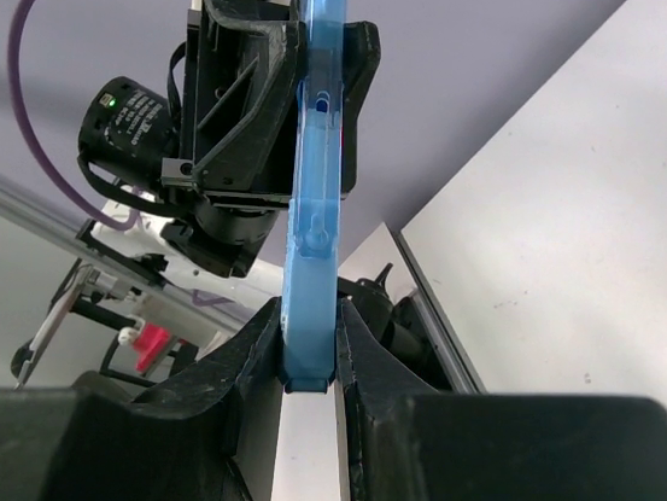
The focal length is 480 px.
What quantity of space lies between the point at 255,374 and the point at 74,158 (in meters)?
0.70

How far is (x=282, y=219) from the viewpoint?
77.1cm

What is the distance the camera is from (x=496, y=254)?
557mm

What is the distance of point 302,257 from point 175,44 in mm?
607

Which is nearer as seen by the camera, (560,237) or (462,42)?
(560,237)

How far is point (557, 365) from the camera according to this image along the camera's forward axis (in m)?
0.42

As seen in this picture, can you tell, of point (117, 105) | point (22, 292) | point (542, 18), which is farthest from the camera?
point (22, 292)

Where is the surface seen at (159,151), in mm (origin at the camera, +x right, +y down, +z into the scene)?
(-98, -56, 264)

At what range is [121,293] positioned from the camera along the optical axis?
96.3 cm

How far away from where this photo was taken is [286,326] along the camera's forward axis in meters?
0.11

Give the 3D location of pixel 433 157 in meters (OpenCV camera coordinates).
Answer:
(0.158, -0.147, 0.750)

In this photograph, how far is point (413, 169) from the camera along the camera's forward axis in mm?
755

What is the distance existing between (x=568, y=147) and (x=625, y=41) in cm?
15.9

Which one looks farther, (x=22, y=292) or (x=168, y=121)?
(x=22, y=292)

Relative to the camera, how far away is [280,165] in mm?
182

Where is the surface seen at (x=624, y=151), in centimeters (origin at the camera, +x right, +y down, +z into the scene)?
(30.1, -10.2, 48.9)

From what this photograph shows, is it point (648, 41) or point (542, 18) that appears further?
point (542, 18)

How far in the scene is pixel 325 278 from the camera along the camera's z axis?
116 millimetres

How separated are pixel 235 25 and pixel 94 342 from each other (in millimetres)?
2532

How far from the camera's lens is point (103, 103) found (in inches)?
10.32

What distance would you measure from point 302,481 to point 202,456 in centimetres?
60.8

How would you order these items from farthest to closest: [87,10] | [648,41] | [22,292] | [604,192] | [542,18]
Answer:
[22,292], [542,18], [87,10], [648,41], [604,192]

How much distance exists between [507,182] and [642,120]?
0.16 m
